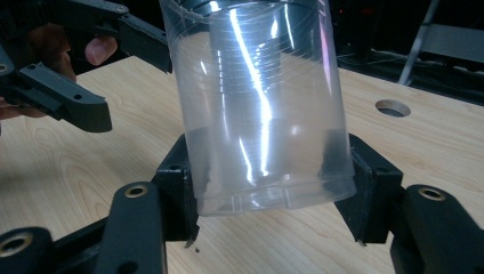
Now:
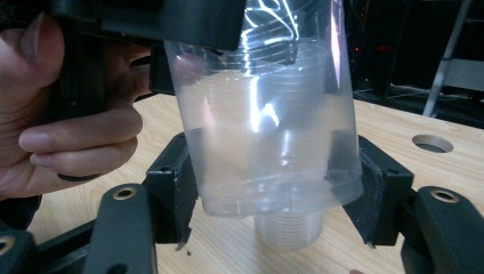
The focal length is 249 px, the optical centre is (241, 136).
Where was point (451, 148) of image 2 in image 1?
[408, 113]
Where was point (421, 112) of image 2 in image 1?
[398, 78]
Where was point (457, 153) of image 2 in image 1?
[412, 117]
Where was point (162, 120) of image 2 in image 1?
[134, 85]
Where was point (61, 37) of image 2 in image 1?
out of view
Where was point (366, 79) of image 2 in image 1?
[349, 43]
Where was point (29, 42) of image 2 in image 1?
out of view
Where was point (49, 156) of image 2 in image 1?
out of view
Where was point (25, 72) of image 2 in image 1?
out of view
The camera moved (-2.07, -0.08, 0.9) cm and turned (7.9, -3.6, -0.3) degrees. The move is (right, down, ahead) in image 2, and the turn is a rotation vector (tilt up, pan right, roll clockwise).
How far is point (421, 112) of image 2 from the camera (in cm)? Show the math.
Match in image 1: (398, 78)
Lens distortion: small
With the camera's turn undone = (398, 78) rotated by (-7.9, 3.6, 0.3) degrees = (417, 112)
Disparity in x = 417 − 421 = -4 px, too small to triangulate
Estimated depth ≈ 158.2 cm
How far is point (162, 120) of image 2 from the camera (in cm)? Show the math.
Match in image 1: (134, 85)
Lens distortion: small
With the camera's turn undone = (134, 85) rotated by (-7.9, 3.6, 0.3) degrees = (154, 120)
Disparity in x = 154 − 162 = -8 px, too small to triangulate
Estimated depth ≈ 49.7 cm
